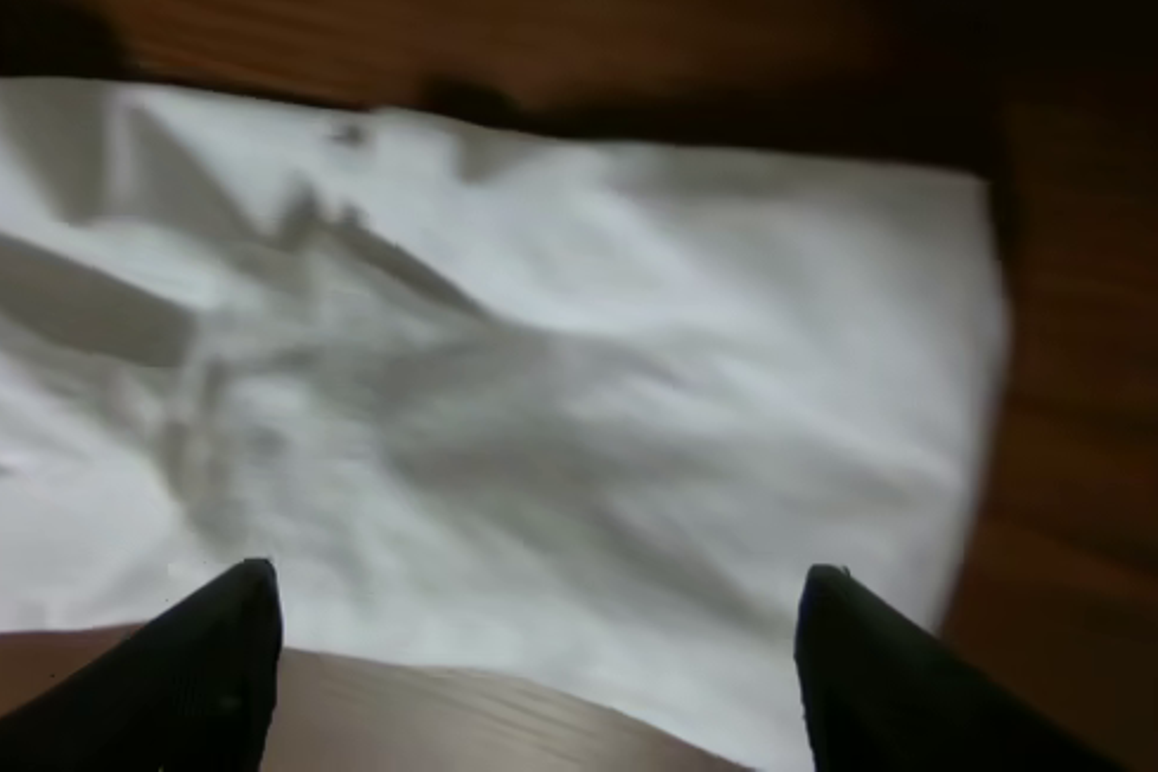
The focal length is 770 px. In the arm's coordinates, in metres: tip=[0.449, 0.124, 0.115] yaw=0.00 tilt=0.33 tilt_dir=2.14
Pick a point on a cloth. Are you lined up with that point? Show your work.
Cloth: pixel (550, 382)
Spot straight below the gripper: (617, 418)
Gap right in the image ≈ -0.018 m
Gap up in the image ≈ 0.008 m
Image right, in the arm's axes = (cos(yaw), sin(yaw)) = (cos(0.00), sin(0.00)) = (1.000, 0.000)
Image up, in the arm's axes = (-sin(yaw), cos(yaw)) = (0.000, 1.000)
Move = gap right × image right + gap up × image up = -0.018 × (1.000, 0.000) + 0.008 × (0.000, 1.000) = (-0.018, 0.008) m
Goal = tip + move = (0.449, 0.124) + (-0.018, 0.008) = (0.431, 0.132) m
Length of the move = √((-0.018)² + 0.008²) = 0.01970 m
Lined up (within 0.02 m)? 0.01970 < 0.02, so yes
